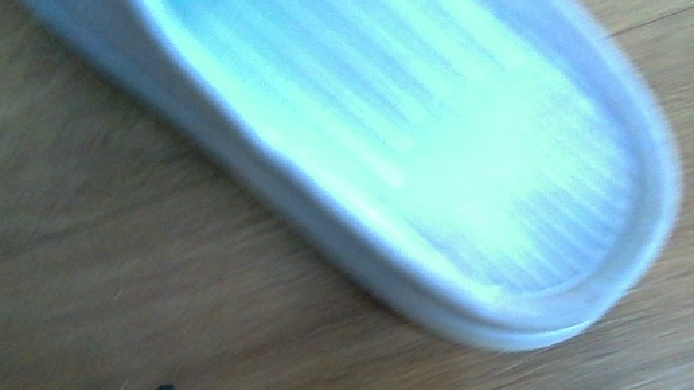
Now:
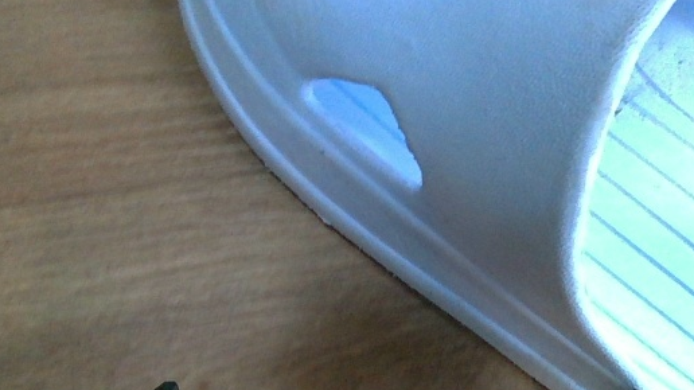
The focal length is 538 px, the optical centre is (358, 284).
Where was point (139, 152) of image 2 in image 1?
out of view
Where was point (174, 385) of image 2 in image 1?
on the gripper
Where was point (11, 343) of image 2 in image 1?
out of view
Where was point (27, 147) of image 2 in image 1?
out of view
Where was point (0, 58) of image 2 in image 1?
out of view
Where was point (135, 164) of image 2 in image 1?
out of view
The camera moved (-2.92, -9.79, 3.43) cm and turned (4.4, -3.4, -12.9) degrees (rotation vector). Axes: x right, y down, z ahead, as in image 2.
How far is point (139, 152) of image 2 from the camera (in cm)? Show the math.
Match in image 1: out of view, so can't triangulate
Estimated depth: about 13.3 cm
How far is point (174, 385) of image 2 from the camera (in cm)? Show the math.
Match in image 1: it moves with the camera, so can't triangulate
Estimated depth: about 9.8 cm
